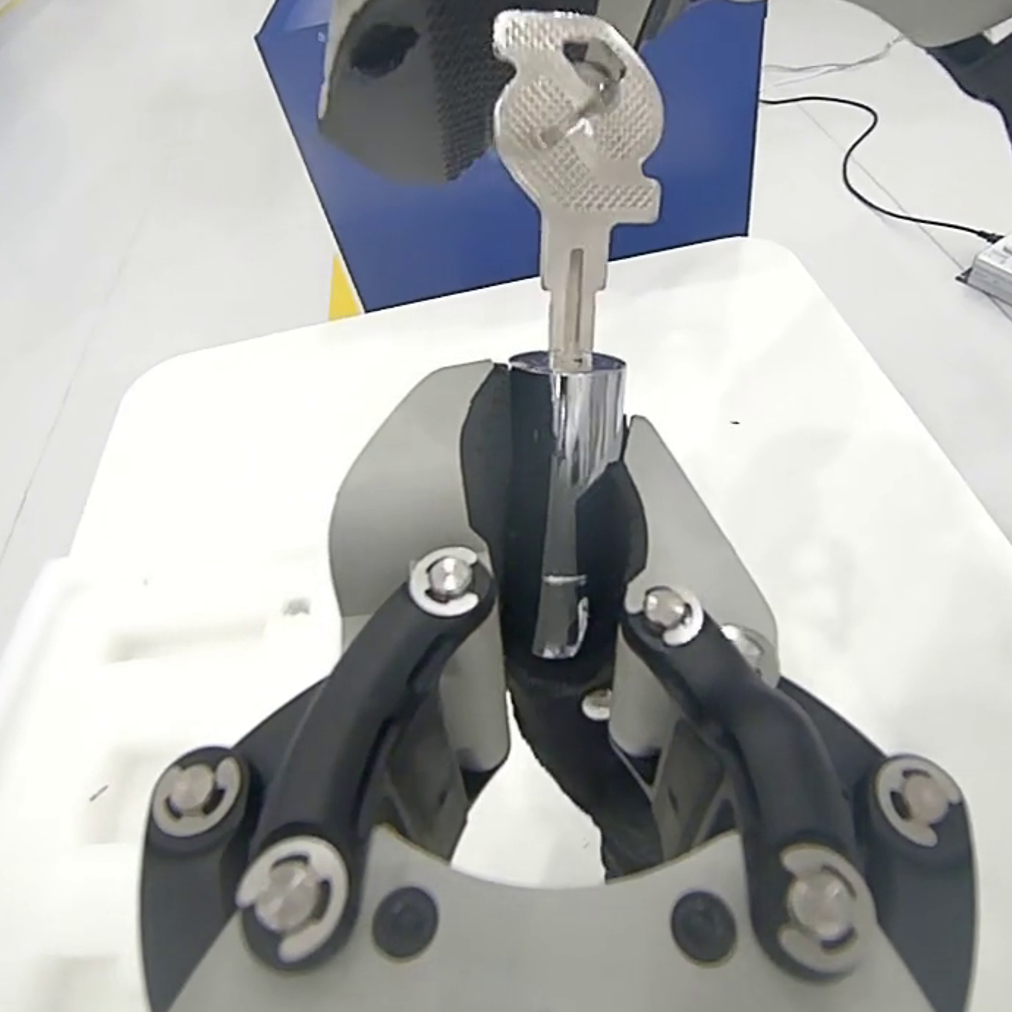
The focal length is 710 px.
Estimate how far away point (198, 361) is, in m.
0.619
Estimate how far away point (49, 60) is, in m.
3.297
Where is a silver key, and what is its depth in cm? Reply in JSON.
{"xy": [577, 113], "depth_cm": 9.7}
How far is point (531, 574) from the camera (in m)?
0.110
